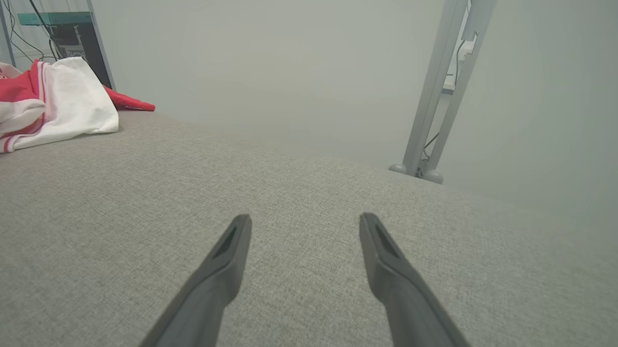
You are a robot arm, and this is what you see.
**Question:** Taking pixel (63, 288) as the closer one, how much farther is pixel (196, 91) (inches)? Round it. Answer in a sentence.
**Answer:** My estimate is 24 inches.

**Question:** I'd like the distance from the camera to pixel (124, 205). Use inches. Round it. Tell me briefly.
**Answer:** Depth: 8 inches.

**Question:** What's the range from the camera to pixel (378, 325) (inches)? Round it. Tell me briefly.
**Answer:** Roughly 5 inches.

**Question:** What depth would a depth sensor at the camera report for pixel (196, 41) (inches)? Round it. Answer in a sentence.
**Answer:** It's roughly 26 inches from the lens.

